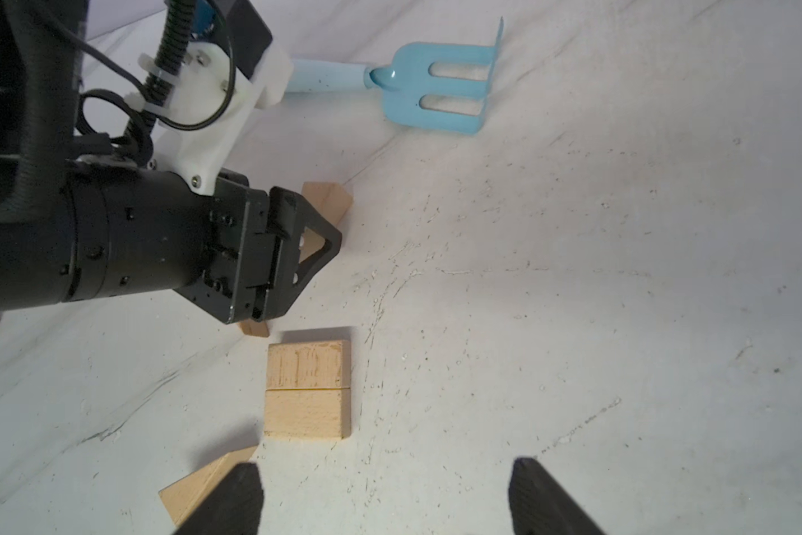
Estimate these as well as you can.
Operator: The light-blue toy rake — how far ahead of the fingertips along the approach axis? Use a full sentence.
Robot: In the pointing direction, the distance still to close between the jaws and the light-blue toy rake is 270 millimeters.
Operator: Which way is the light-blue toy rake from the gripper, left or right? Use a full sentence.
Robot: To grasp the light-blue toy rake, the jaws have to slide right.
